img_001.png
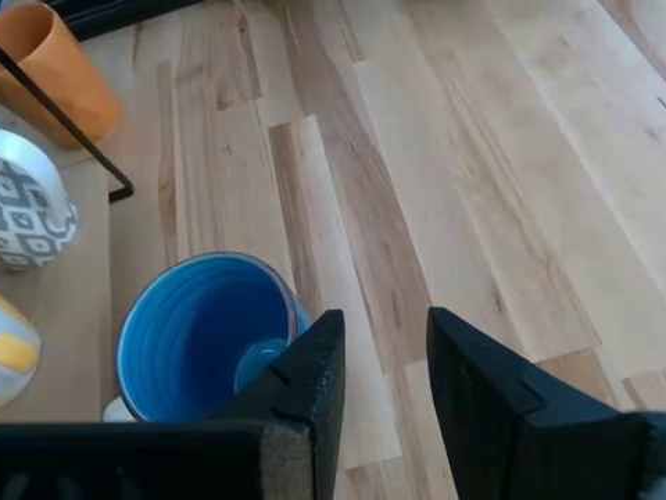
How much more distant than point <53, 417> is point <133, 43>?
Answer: Depth difference is 23.4 cm.
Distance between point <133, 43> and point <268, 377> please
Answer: 53.9 cm or so.
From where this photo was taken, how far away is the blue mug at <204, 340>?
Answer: The camera is 26.4 cm from the blue mug at <204, 340>.
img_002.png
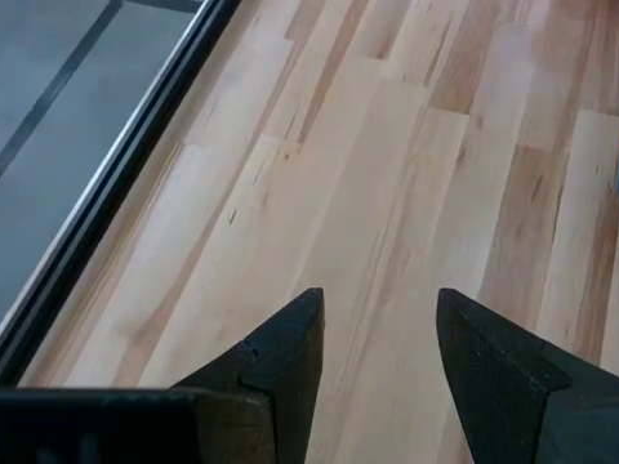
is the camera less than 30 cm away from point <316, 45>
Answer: no
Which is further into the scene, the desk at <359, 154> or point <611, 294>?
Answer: It's the desk at <359, 154>.
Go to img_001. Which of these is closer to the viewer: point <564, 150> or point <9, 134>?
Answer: Point <9, 134> sits closer.
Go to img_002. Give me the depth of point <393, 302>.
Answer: That's 31.1 cm.
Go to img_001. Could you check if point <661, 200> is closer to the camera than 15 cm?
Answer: no
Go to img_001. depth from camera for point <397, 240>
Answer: I'd say 32.2 cm.
